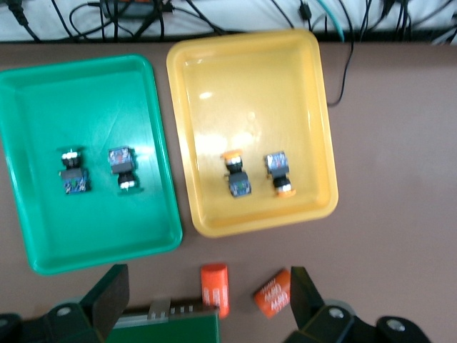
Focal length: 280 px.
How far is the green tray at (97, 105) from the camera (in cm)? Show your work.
Real span ≈ 33.3 cm
Edge pixels: (69, 63), (106, 262)
Span in pixels = √((106 − 69)² + (262 − 63)²) = 202 px
Depth = focal length × real span / span in pixels = 280 × 33.3 / 202 = 46.2 cm
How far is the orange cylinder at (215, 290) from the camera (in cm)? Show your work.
Real span ≈ 4.5 cm
Edge pixels: (202, 292), (228, 290)
Span in pixels = √((228 − 202)² + (292 − 290)²) = 26 px
Depth = focal length × real span / span in pixels = 280 × 4.5 / 26 = 48.5 cm
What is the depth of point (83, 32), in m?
0.467
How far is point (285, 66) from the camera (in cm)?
50.4
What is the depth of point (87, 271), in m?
0.482
